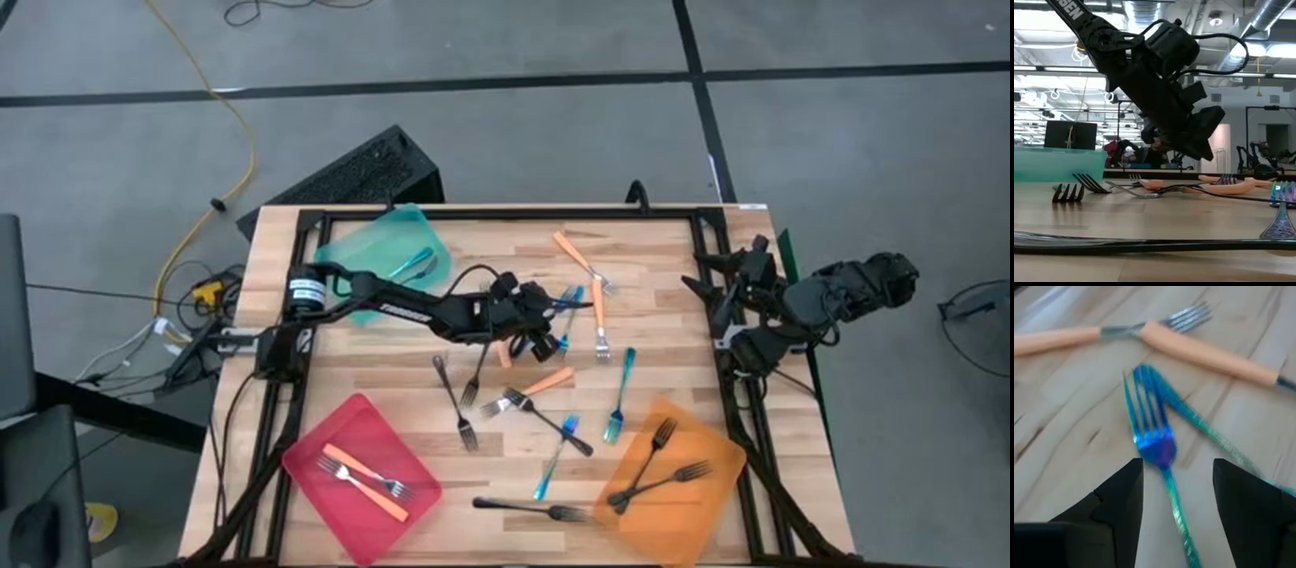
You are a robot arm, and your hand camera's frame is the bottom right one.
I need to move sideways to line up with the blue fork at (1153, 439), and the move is 1.1 centimetres to the left.
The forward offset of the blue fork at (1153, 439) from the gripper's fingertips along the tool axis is 6.1 centimetres.
